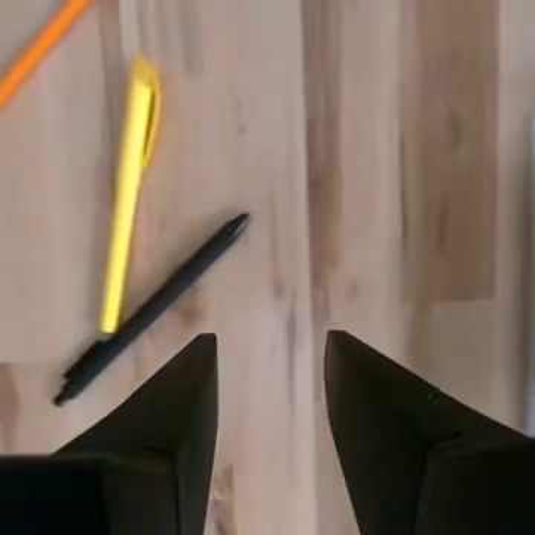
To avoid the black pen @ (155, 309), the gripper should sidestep right.
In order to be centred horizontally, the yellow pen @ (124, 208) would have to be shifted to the right.
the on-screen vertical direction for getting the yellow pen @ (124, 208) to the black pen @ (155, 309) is down
